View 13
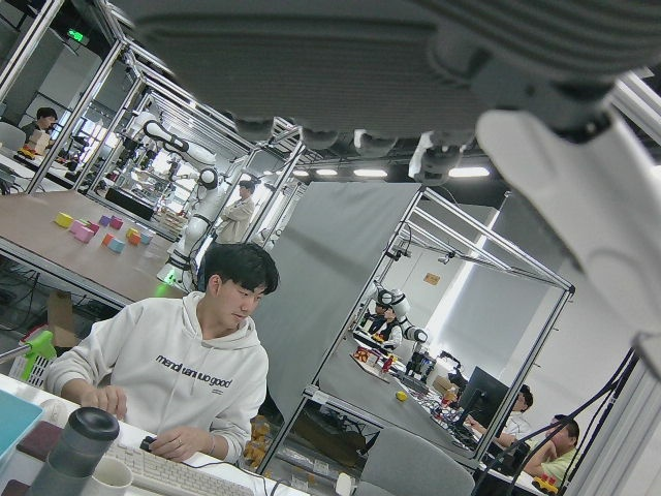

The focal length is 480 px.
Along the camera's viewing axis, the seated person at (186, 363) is 4.6 feet out.
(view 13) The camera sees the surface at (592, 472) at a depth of 2.3 feet.
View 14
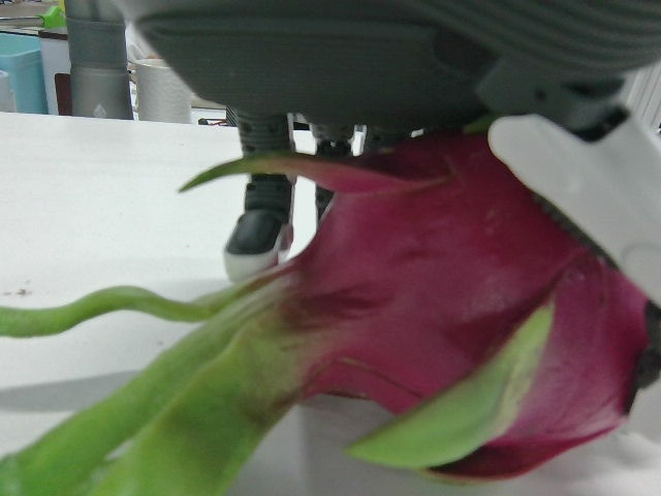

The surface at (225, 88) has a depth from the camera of 0.3 feet.
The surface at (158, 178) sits 1.1 feet from the camera.
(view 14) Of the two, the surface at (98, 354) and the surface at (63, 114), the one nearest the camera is the surface at (98, 354).
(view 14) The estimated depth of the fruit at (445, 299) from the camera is 0.4 feet.
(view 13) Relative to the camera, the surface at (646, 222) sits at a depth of 0.3 feet.
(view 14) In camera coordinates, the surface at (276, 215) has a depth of 0.6 feet.
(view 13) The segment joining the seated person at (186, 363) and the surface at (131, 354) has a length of 0.5 feet.
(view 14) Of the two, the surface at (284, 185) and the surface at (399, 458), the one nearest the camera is the surface at (399, 458).
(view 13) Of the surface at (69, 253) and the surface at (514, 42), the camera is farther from the surface at (69, 253).
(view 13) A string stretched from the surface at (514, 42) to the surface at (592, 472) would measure 2.7 feet.
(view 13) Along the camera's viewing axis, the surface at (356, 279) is 8.4 feet out.
